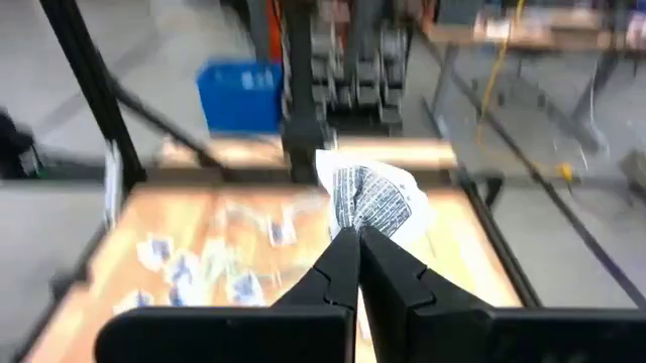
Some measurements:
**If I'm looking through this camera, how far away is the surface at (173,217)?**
64.7 cm.

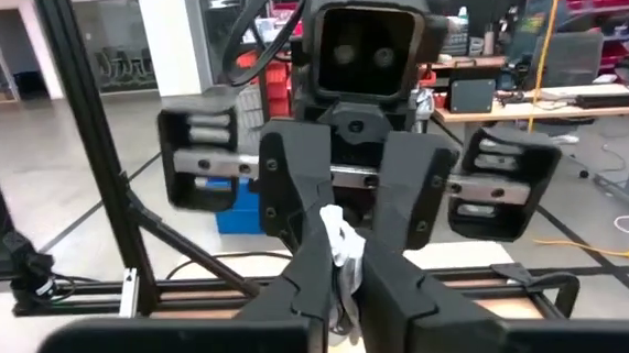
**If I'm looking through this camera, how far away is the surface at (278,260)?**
81.4 cm.

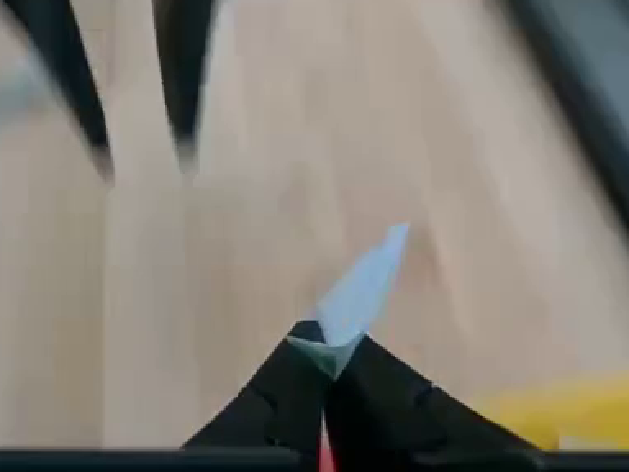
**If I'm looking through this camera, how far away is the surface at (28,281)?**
28.2 cm.

